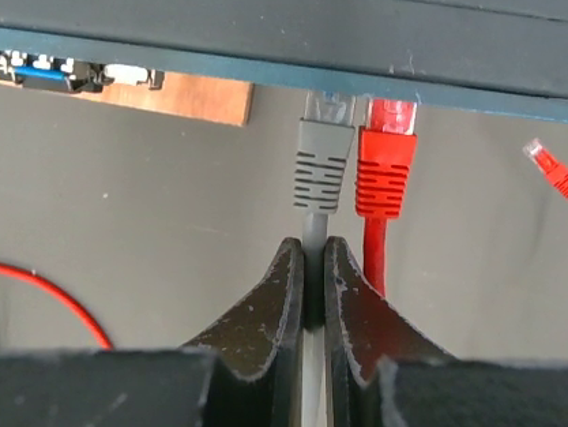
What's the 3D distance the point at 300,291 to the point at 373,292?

around 1.4 cm

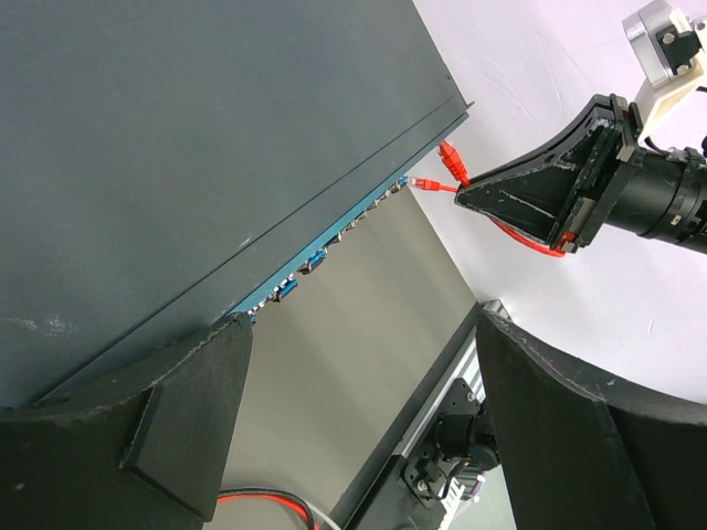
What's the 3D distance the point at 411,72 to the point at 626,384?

around 27.1 cm

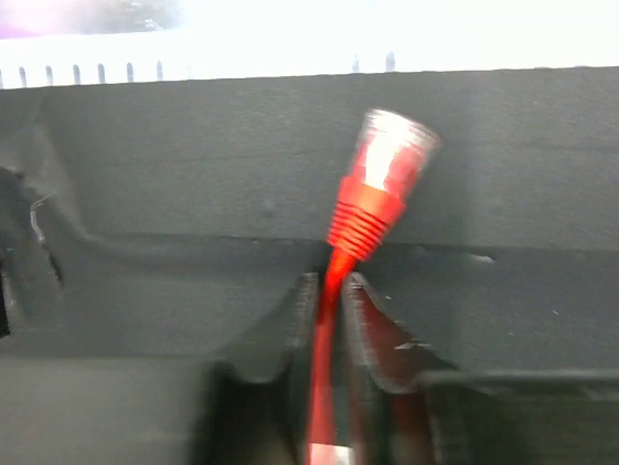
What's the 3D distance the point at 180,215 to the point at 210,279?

around 2.6 cm

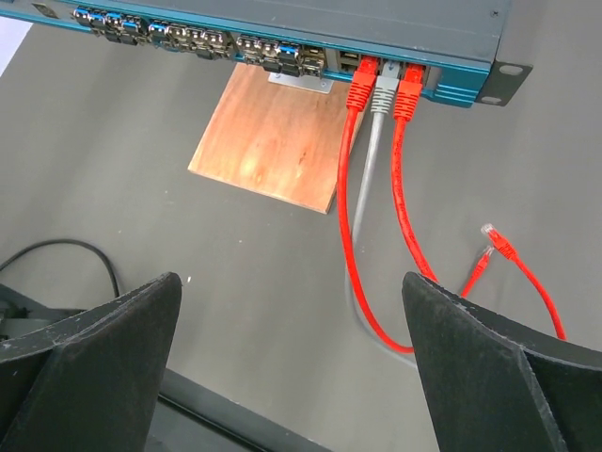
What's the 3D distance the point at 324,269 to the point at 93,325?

around 40.8 cm

